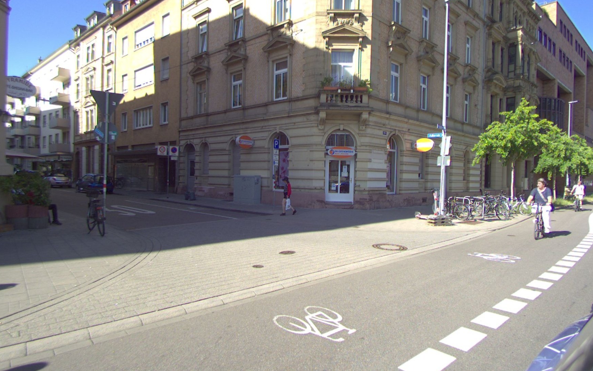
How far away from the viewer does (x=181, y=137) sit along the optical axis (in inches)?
920

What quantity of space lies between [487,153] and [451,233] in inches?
588

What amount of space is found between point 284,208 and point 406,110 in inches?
360

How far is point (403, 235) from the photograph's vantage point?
948 cm

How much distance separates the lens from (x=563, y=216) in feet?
55.2

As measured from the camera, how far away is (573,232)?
10.8 meters

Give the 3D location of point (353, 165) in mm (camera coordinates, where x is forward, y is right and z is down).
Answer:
(16622, 2760, -934)

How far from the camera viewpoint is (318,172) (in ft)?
53.4

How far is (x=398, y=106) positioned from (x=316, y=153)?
5.21 metres

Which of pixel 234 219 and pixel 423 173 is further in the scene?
pixel 423 173

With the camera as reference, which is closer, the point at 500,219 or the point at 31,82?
the point at 31,82

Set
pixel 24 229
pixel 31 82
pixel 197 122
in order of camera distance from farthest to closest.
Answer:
pixel 197 122
pixel 31 82
pixel 24 229

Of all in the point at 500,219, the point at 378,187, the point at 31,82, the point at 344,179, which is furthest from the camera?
the point at 344,179

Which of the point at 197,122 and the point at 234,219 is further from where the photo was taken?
the point at 197,122

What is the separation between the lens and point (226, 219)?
1227 cm

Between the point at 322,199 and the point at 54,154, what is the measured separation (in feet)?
117

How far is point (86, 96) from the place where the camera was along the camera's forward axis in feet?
112

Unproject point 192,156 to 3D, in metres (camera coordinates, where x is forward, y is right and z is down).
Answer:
(23.31, -7.26, -1.97)

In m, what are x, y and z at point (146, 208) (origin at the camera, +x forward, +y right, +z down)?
(15.39, -6.90, 1.01)

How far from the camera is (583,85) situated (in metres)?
50.6

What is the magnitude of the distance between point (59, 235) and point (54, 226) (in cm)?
153

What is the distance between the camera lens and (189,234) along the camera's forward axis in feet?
29.1

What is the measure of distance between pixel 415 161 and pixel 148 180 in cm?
1977
